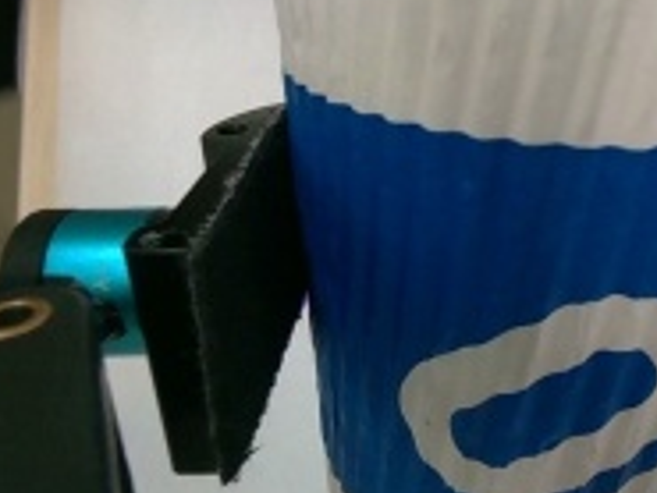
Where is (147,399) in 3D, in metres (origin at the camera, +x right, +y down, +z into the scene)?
(-0.045, 0.039, 0.217)

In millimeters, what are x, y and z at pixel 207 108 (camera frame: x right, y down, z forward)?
(-38, -46, 265)

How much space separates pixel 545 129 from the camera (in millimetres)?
61

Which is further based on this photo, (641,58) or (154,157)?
(154,157)

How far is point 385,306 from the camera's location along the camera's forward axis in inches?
3.08

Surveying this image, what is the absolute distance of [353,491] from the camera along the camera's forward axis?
9.7 centimetres

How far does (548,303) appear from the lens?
68 millimetres

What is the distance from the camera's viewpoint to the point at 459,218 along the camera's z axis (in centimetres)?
6.8

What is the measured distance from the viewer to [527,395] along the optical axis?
0.073 m

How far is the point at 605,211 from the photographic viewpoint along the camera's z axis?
0.208 feet

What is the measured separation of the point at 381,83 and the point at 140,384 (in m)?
0.169

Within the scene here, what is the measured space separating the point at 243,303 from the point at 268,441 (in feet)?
0.427

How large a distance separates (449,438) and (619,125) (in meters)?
0.037

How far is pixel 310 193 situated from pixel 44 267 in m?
0.028

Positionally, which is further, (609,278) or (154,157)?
(154,157)

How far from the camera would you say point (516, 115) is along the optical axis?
6.1cm

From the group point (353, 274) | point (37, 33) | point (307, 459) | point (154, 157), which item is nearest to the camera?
point (353, 274)

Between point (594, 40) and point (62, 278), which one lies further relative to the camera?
point (62, 278)

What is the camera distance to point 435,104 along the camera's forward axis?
2.54 inches

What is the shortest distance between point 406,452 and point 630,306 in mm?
30

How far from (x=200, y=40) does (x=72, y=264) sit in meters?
0.209

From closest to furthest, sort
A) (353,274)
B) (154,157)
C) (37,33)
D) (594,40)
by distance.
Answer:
(594,40) < (353,274) < (154,157) < (37,33)

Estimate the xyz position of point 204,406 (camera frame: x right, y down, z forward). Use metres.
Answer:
(-0.012, 0.016, 0.081)
